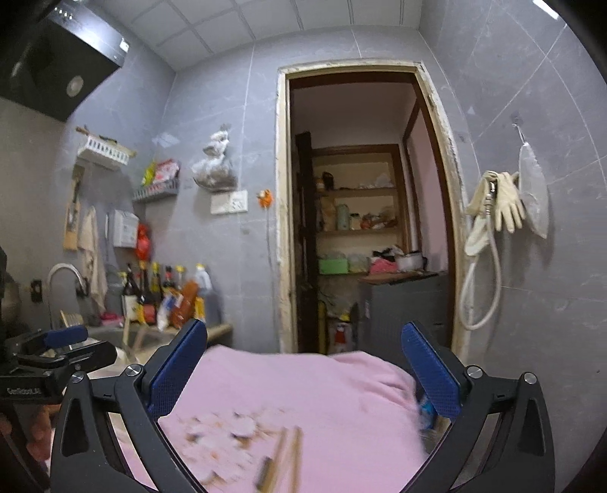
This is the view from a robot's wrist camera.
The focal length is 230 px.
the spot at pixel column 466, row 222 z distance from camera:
742 millimetres
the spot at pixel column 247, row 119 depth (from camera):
942 millimetres
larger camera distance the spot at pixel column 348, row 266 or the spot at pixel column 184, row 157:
the spot at pixel column 348, row 266
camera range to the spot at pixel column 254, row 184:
918 millimetres
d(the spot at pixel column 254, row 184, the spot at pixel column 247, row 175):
56 millimetres
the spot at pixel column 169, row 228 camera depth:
997 millimetres
